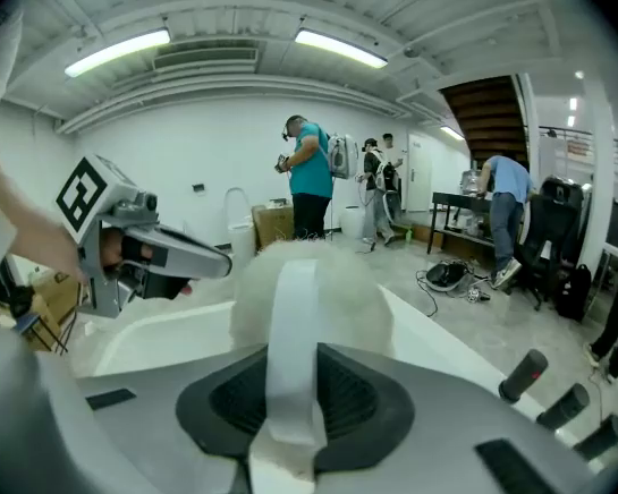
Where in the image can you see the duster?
(352, 296)

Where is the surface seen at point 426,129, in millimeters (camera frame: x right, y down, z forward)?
(3089, -3089, 3568)

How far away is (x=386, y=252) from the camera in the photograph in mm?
2291

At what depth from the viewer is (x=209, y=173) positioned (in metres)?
2.212

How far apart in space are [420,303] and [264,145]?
2816 millimetres

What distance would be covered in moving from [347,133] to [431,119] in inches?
86.65

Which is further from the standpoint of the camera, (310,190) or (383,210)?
(383,210)

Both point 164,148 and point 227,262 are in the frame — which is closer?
point 227,262

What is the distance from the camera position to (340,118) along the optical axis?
2706 millimetres

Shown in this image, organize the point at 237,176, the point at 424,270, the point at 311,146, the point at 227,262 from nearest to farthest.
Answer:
the point at 227,262
the point at 311,146
the point at 424,270
the point at 237,176

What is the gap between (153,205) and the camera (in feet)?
0.568

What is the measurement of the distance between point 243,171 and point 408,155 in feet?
12.116

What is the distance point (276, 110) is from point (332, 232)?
2275mm

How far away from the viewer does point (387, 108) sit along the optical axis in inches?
103.67

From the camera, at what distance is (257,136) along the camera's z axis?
2328 millimetres

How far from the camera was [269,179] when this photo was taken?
257.3 centimetres

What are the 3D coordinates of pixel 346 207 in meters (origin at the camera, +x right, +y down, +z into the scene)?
(0.716, -0.749, 3.234)

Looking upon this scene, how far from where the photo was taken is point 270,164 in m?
2.520
